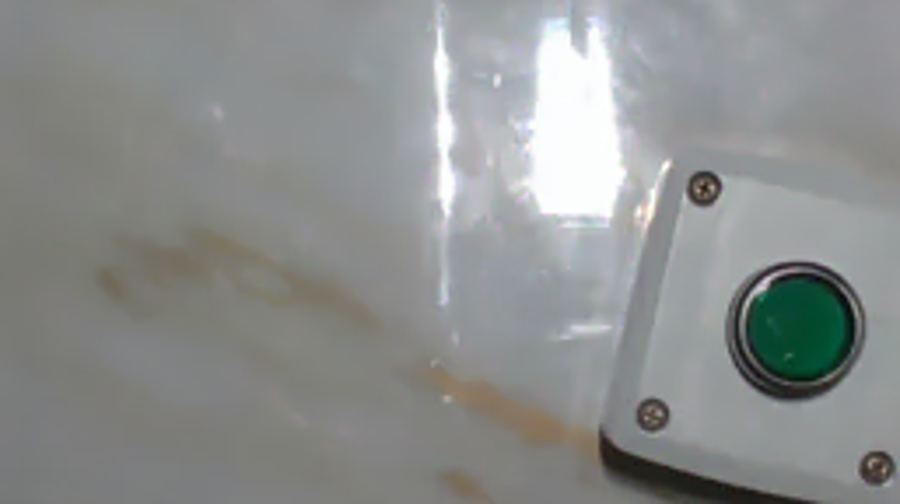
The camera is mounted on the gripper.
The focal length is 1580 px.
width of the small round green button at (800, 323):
23 mm
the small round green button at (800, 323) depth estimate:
350 mm
